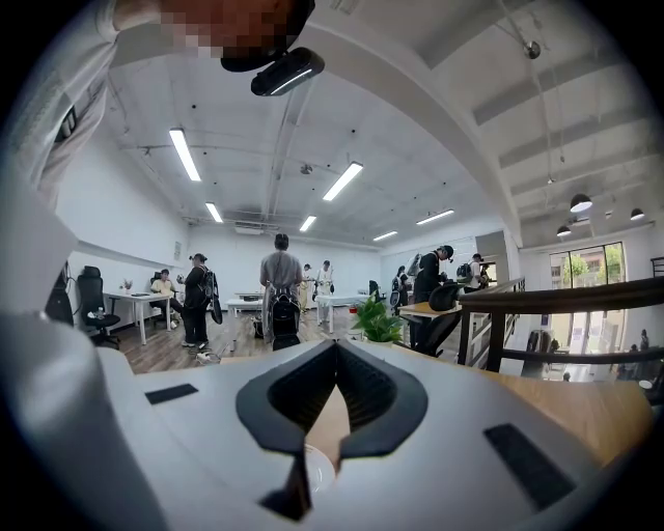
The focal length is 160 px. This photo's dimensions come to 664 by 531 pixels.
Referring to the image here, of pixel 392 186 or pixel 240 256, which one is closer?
pixel 392 186

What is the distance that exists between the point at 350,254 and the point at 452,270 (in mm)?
3960

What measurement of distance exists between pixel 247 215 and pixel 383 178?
4560 millimetres

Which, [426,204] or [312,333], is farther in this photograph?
[426,204]

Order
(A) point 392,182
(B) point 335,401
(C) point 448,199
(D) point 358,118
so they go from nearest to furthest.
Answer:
(B) point 335,401 < (D) point 358,118 < (A) point 392,182 < (C) point 448,199

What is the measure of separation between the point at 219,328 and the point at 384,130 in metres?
5.492

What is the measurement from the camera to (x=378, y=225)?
6.751m

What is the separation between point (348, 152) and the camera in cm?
288.0

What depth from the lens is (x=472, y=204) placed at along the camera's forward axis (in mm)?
3983

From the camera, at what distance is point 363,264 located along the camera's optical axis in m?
6.719

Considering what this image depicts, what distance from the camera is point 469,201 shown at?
406.8 cm

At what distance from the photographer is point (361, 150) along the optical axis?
281.2 cm

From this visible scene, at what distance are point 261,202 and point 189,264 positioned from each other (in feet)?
11.426

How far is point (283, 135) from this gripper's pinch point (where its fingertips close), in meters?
3.159

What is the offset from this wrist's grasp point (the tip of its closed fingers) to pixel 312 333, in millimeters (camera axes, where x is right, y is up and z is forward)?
(-499, -1483, 3144)

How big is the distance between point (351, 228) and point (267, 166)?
433.4 centimetres

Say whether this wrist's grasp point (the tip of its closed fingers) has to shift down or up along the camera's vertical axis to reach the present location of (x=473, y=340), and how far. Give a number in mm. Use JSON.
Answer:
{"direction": "down", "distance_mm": 319}

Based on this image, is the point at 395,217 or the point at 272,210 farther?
the point at 395,217

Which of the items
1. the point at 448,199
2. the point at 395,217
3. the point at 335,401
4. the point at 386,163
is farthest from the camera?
the point at 395,217

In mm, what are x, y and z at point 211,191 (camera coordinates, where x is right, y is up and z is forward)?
(-3375, 1960, 3360)

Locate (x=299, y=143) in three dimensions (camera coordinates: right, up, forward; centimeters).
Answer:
(-70.6, 232.5, 255.6)

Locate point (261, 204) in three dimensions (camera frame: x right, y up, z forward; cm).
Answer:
(-231.5, 184.6, 447.5)

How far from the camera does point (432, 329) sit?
2.339ft

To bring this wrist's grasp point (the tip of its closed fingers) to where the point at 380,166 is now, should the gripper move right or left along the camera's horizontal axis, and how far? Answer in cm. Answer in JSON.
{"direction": "right", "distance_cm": 104.9}

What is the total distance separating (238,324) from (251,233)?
310.7 centimetres

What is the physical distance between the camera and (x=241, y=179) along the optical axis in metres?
3.212

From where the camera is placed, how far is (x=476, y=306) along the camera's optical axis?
534 millimetres
